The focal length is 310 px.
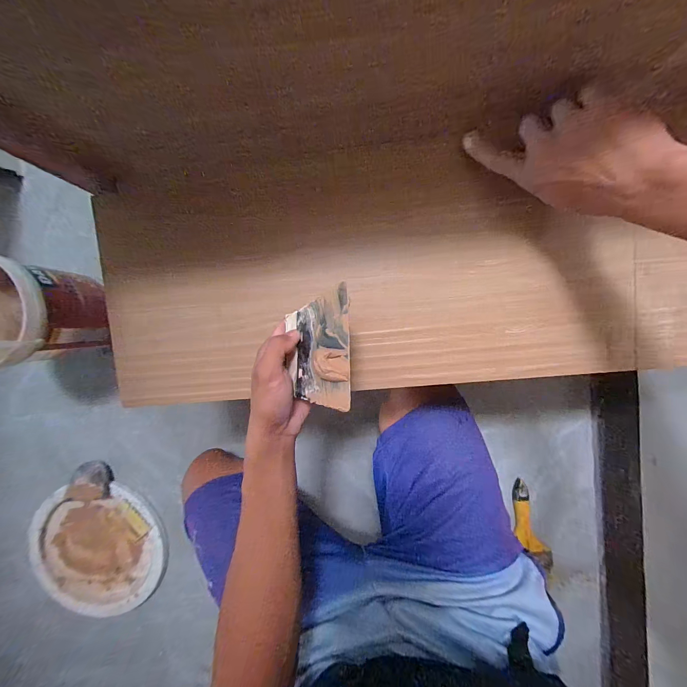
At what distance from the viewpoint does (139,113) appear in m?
0.352

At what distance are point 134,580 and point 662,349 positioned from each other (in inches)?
39.64

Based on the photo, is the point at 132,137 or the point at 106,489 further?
the point at 106,489

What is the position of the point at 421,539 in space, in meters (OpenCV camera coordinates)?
(0.106, 0.266, 0.415)

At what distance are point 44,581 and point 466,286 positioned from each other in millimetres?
1067

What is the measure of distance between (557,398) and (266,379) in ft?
2.008

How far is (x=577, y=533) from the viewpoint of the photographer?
62.5 centimetres

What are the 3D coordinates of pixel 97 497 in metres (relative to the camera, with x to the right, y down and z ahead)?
(-0.525, 0.329, 0.651)

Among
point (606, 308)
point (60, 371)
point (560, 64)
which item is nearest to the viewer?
point (560, 64)

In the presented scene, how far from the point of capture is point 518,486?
62.1cm

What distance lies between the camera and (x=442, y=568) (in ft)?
1.279

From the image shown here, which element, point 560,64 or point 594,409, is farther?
point 594,409

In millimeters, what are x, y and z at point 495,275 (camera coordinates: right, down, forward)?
(170, -76, 341)

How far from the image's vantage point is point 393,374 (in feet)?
1.177

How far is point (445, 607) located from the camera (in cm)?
37.3

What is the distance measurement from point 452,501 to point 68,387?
0.738m

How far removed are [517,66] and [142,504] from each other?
3.025ft

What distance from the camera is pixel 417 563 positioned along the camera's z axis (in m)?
0.400

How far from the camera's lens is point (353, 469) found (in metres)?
0.651

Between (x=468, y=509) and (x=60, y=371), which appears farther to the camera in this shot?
(x=60, y=371)

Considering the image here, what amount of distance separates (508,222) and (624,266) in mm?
135

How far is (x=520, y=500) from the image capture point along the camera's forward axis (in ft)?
2.020

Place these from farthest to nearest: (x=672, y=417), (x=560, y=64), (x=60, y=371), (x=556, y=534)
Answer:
(x=556, y=534)
(x=60, y=371)
(x=672, y=417)
(x=560, y=64)
